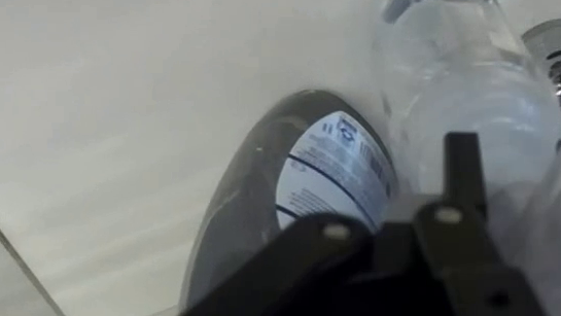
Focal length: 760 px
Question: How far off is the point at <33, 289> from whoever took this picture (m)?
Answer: 0.41 m

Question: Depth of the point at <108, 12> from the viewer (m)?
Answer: 0.34 m

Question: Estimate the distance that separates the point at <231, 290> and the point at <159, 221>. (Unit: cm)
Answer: 28 cm

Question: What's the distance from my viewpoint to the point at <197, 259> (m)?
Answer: 0.25 m

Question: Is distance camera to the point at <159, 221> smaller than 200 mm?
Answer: no

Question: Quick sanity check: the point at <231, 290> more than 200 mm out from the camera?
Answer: no

